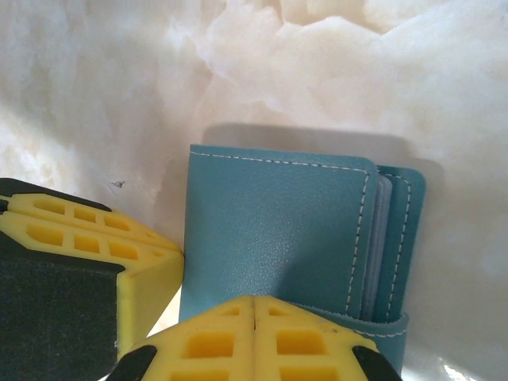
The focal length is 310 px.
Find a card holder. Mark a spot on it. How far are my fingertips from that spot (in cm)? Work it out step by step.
Where the fingertips would meet: at (256, 311), depth: about 9.3 cm
Card holder: at (281, 222), depth: about 9.9 cm
Ahead = object depth - fingertip depth = 9.9 - 9.3 = 0.6 cm
Right of the fingertips: about 0.8 cm
Down from the fingertips: about -2.6 cm
Total distance = sqrt(ahead^2 + right^2 + down^2) = sqrt(0.6^2 + 0.8^2 + (-2.6)^2) = 2.8 cm
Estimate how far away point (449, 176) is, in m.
0.087
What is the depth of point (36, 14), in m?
0.186
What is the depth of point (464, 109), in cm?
8.4
